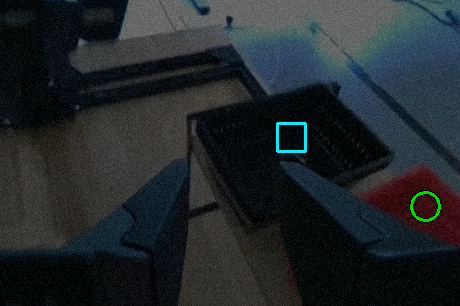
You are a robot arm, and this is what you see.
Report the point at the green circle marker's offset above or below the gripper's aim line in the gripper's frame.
That's 5.4 in down, gripper frame.

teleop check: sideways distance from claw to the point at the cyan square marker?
Close to 3.7 in right.

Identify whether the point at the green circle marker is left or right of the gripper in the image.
Should be right.

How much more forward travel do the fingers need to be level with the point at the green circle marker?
Approximately 6.9 in.

